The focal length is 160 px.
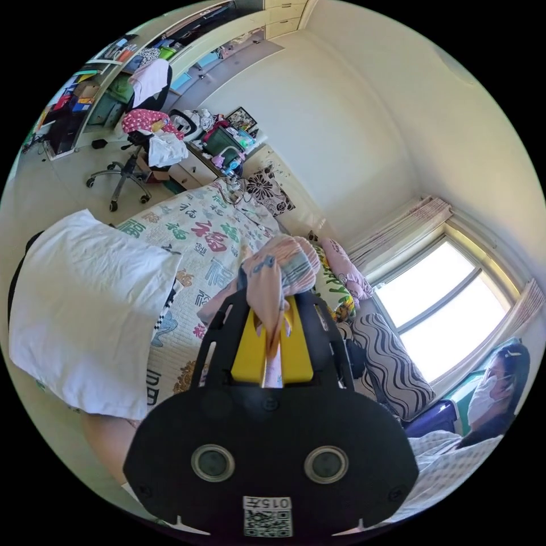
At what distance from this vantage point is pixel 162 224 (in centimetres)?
53.2

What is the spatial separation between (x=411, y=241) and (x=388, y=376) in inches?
65.53

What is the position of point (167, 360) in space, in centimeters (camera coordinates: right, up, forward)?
(-26.1, -21.2, 30.8)

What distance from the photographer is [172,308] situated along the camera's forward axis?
405 millimetres

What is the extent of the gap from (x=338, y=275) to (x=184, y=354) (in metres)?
1.48

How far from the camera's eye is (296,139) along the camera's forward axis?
5.315 ft

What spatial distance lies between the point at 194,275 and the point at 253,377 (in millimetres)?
552

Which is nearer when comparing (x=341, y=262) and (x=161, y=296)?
(x=161, y=296)

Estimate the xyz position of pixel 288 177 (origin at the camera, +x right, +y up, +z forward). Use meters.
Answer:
(0.195, 1.234, 1.853)

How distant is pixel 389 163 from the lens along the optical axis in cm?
167.6

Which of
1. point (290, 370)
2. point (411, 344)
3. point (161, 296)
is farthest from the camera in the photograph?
point (411, 344)

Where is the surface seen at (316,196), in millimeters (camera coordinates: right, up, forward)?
(606, 1077, 2066)

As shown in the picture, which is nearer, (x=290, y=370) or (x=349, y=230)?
(x=290, y=370)

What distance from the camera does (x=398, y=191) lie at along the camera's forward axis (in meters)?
1.91

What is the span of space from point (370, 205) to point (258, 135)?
1.90 meters

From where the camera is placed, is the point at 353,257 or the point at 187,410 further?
the point at 353,257

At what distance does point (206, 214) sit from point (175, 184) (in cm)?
100.4

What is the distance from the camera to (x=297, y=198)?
6.456 feet

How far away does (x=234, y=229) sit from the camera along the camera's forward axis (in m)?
1.05

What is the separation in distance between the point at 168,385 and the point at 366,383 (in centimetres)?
131.6

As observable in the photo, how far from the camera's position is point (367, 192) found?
1984 millimetres

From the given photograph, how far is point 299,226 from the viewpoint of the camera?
2.15 metres

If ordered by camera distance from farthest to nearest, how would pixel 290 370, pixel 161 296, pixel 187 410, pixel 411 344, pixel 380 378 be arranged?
pixel 411 344 → pixel 380 378 → pixel 161 296 → pixel 290 370 → pixel 187 410
